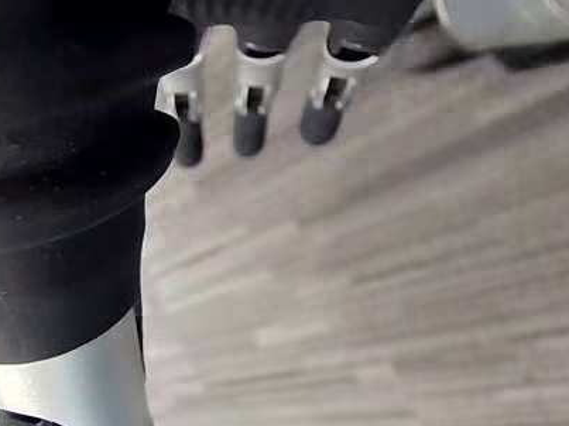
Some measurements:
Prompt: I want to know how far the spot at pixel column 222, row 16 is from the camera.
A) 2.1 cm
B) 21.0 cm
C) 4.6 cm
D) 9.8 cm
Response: D

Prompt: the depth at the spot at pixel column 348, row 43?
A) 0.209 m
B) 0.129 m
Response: B

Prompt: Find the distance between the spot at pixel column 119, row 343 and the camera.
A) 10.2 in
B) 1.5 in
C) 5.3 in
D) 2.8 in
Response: D

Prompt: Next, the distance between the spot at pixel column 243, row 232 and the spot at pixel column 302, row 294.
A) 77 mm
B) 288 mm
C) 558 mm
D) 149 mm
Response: D

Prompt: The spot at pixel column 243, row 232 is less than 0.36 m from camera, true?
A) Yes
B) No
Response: B

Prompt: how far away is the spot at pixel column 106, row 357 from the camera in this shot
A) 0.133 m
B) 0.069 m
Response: B

